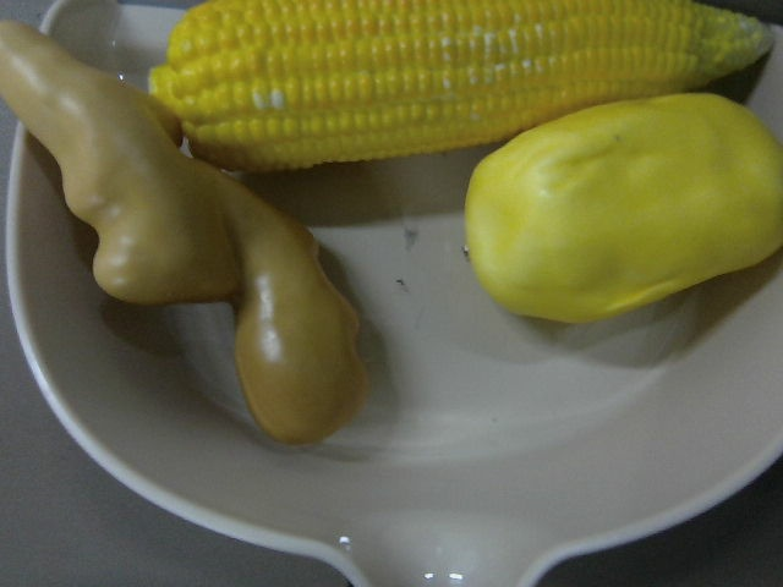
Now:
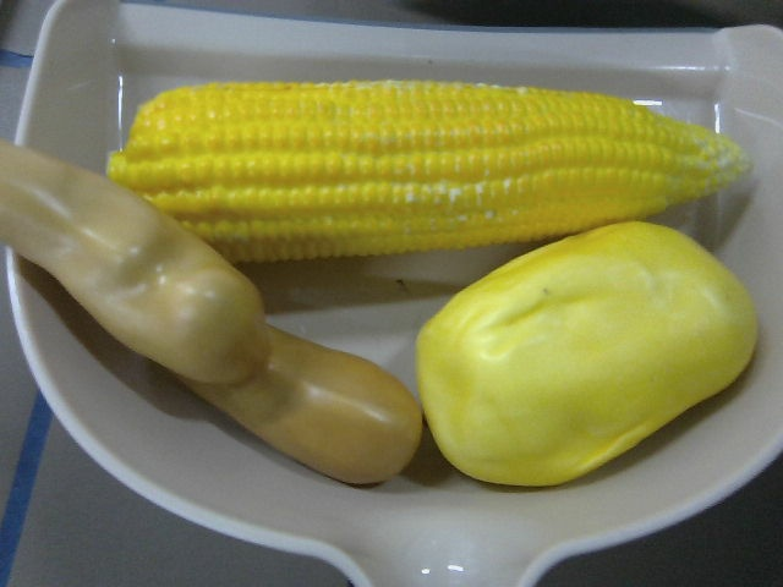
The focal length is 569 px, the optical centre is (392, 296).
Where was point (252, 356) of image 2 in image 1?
moved
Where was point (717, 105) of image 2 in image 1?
out of view
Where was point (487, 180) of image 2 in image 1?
out of view
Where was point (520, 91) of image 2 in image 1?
out of view
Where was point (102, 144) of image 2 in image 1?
out of view
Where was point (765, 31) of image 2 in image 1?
out of view
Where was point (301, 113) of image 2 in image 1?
out of view
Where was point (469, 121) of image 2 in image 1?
out of view
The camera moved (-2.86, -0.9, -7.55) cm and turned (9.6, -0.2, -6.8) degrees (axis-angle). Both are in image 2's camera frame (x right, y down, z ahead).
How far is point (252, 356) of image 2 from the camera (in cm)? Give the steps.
Match in image 1: it moved, so can't triangulate
Depth ≈ 14.1 cm
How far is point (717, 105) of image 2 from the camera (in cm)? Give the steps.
Match in image 1: out of view, so can't triangulate
Depth ≈ 21.6 cm
